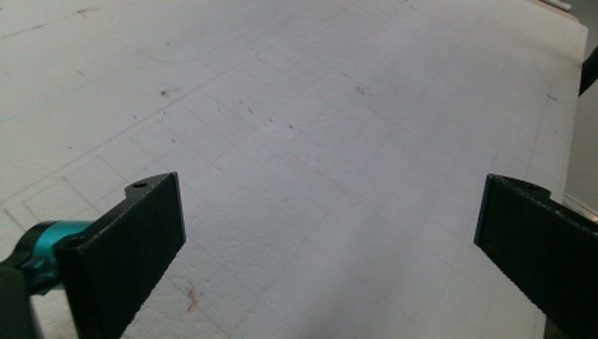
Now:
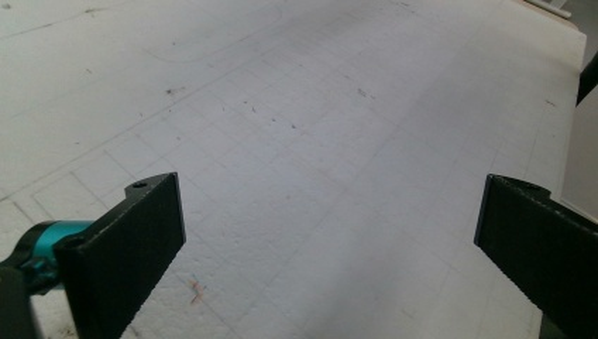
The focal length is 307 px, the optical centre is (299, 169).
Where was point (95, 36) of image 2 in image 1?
[87, 37]
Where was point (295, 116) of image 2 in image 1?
[292, 116]
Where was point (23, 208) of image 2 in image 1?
[14, 216]
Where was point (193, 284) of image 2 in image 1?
[190, 291]
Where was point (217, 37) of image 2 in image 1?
[212, 36]
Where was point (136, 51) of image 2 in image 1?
[129, 52]
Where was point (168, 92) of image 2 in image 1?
[162, 93]
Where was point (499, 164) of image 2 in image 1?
[501, 161]
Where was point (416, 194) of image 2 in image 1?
[416, 193]
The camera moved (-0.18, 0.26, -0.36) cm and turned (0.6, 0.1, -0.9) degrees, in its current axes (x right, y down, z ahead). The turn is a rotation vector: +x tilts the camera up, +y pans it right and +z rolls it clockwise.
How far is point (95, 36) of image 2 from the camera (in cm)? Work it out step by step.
Same point in image 1: (87, 37)
Lens distortion: small
Corrected for the turn = (87, 37) rotated by (-0.6, -0.1, 0.9) degrees = (89, 37)
Parallax in x = 89 - 95 = -6 px, too small to triangulate
Depth: about 23.4 cm
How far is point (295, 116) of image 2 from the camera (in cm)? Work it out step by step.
Same point in image 1: (292, 116)
Lens distortion: small
Corrected for the turn = (292, 116) rotated by (-0.6, -0.1, 0.9) degrees = (292, 119)
Parallax in x = 292 - 295 = -3 px, too small to triangulate
Depth: about 22.1 cm
